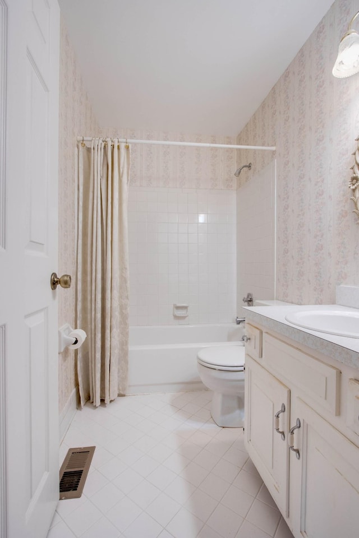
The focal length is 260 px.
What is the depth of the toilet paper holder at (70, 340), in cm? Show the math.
Endpoints: (63, 325), (63, 351)
Actual size ≈ 14.1 cm
Size in the image = 351 - 325 = 26 px
Depth = focal length * actual size / size in the image = 260 * 14.1 / 26 = 141.0 cm
